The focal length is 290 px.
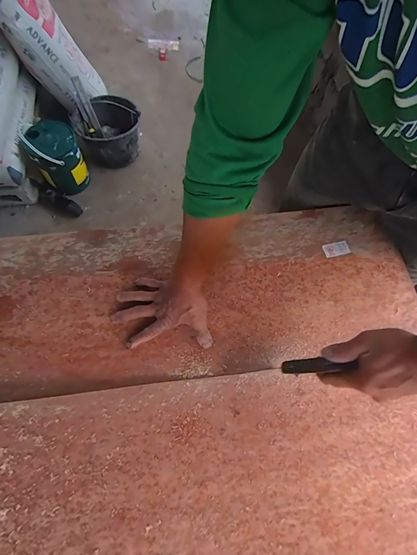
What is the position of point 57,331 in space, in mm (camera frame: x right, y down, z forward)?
(-256, 92, 494)

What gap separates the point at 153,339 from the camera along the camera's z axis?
492 millimetres

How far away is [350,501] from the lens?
41.8 cm

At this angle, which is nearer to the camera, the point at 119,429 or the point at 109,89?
the point at 119,429

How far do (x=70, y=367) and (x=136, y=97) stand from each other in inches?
57.28

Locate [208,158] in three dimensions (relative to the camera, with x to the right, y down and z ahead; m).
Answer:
(0.000, -0.133, 0.323)

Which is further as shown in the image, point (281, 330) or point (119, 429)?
point (281, 330)

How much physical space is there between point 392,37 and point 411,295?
0.447 m

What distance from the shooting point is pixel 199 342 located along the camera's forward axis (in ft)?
1.594

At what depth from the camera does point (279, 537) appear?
397 millimetres

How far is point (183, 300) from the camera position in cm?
45.3

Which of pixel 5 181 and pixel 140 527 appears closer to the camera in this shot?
pixel 140 527

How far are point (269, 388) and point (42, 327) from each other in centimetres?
39.4

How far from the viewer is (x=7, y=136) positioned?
0.957 metres

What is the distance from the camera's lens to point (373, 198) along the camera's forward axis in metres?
0.524

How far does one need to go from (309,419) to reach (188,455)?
19.4cm

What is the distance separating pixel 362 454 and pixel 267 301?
275mm

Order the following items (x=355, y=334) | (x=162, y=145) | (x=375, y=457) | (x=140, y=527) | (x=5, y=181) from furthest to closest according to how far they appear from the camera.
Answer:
(x=162, y=145) → (x=5, y=181) → (x=355, y=334) → (x=375, y=457) → (x=140, y=527)

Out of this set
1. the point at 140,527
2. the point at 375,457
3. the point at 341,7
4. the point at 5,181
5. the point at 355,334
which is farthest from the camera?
the point at 5,181

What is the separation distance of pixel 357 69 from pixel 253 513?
535mm

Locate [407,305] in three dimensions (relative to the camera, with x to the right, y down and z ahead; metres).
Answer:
(0.367, 0.051, 0.534)

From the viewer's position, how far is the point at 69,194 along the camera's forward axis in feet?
3.921

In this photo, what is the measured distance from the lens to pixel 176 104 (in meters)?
1.471
